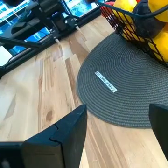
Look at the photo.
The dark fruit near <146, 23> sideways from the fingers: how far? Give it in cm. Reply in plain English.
5.4 cm to the right.
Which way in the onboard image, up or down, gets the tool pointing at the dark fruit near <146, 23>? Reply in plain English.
Up from the camera's view.
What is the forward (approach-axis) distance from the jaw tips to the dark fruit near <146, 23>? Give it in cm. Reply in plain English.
16.1 cm in the pointing direction.
